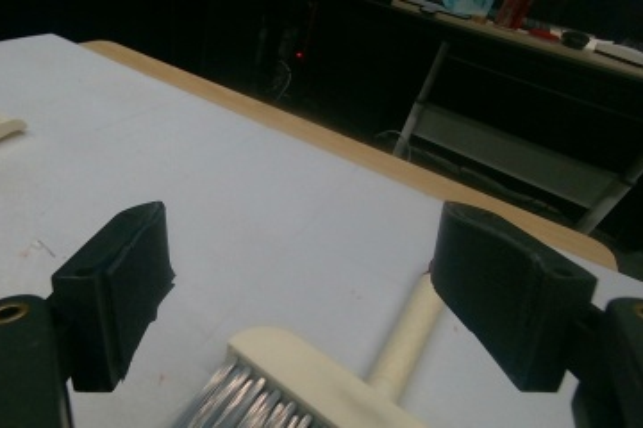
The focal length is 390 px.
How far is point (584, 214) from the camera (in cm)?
146.9
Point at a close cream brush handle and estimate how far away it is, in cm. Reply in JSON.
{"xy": [420, 314], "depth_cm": 27.5}
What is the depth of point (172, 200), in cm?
33.1
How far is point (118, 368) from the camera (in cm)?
7.0
